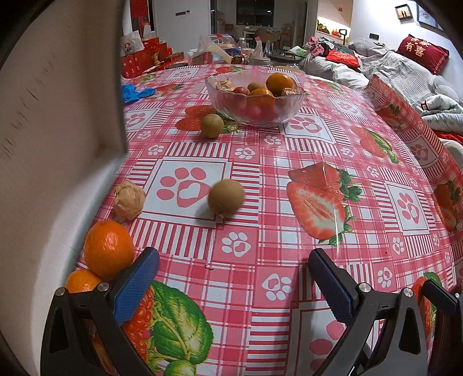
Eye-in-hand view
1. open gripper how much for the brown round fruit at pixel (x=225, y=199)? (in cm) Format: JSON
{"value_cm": 2.7}
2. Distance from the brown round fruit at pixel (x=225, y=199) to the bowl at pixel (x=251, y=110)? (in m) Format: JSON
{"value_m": 0.116}
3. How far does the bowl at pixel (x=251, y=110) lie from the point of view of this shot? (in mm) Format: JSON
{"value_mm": 176}
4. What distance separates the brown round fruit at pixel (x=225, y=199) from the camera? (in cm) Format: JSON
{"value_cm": 11.6}
